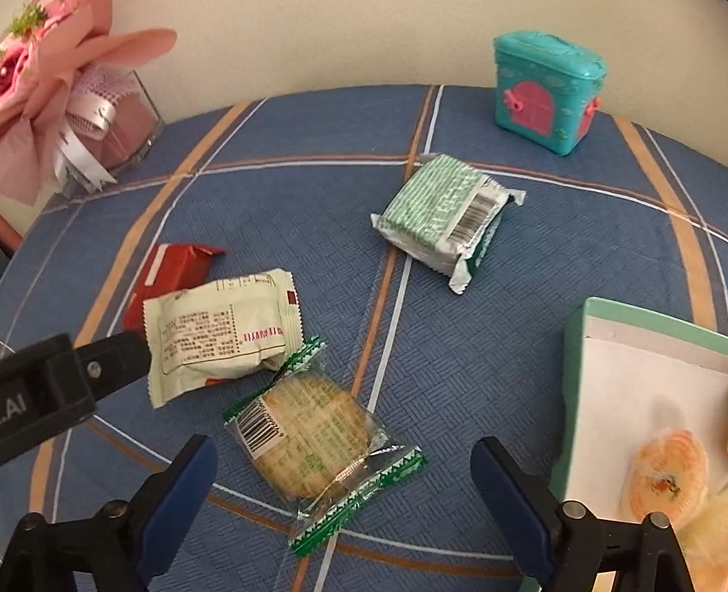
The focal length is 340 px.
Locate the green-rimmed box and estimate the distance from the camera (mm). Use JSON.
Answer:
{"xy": [580, 339], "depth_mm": 118}

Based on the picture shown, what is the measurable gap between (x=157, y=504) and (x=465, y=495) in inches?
4.56

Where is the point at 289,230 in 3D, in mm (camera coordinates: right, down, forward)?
(-46, -42, 211)

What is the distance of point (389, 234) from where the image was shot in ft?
0.58

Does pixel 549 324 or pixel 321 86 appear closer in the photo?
pixel 549 324

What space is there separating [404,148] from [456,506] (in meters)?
0.23

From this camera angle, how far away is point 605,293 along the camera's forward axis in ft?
0.50

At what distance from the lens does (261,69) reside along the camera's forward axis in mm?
354

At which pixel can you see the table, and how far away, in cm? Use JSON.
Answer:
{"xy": [447, 372], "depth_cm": 15.0}

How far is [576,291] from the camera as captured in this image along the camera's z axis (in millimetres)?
158

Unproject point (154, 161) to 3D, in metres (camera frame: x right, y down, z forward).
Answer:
(-0.241, -0.169, 0.328)

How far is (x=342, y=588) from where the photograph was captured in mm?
104

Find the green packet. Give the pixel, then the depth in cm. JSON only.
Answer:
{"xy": [441, 216], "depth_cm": 16.5}

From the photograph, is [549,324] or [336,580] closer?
[336,580]

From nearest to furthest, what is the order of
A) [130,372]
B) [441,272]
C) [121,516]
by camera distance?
[121,516] < [130,372] < [441,272]

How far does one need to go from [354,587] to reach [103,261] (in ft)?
1.03

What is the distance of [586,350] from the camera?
0.14m

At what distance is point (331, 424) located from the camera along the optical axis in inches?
4.96

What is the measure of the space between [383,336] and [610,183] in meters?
0.21

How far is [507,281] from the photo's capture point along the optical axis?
0.549ft

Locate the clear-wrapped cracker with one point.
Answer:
(313,439)
